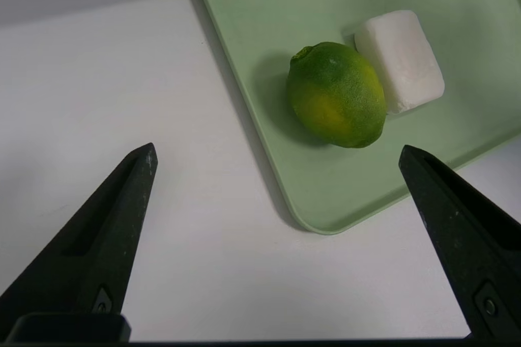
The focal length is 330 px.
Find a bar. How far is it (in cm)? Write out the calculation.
Position in the image: (399, 60)
Endpoints: (379, 15), (419, 105)
Size in the image = √((419 − 379)² + (105 − 15)²) = 98 px
True size ≈ 8.5 cm
Depth = focal length × true size / size in the image = 330 × 8.5 / 98 = 28.6 cm
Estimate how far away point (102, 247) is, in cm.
7.7
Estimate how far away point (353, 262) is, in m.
0.271
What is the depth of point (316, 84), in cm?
22.3
